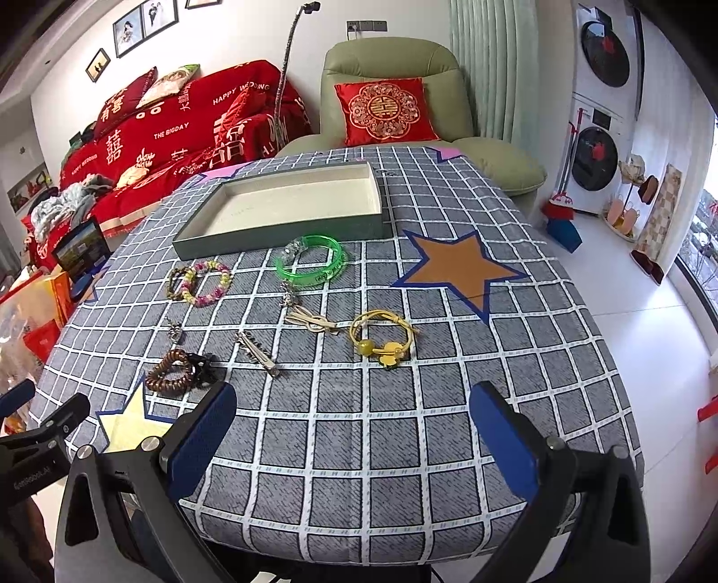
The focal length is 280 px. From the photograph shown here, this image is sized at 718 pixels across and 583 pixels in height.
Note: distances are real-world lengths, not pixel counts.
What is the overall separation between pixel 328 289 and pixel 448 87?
55.11 inches

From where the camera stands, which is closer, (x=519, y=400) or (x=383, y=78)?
(x=519, y=400)

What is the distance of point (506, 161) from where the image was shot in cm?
73.7

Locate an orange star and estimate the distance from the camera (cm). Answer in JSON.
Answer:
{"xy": [462, 268], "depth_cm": 28.8}

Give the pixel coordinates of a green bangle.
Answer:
(311, 265)

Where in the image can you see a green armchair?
[389, 60]

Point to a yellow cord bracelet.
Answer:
(382, 337)

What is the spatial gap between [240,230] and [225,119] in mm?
1152

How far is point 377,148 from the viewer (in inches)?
24.30

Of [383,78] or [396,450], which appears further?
[383,78]

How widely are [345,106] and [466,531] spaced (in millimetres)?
1378

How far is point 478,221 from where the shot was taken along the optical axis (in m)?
0.359

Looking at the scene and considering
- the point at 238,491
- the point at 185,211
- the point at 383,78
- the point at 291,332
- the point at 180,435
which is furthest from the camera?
the point at 383,78

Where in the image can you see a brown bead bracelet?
(172, 372)

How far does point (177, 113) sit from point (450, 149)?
1764mm

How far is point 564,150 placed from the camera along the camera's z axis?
3.094 feet

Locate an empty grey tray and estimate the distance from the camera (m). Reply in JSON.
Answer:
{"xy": [287, 233], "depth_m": 0.323}

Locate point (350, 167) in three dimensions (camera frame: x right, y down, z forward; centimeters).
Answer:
(-0.2, -25.2, 45.6)

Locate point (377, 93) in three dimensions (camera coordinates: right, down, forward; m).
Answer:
(0.114, -0.950, 0.958)

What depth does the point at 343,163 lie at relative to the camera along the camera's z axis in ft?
1.490

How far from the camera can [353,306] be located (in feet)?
0.860

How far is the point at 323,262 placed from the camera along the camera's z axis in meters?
0.310

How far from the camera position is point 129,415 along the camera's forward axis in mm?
188
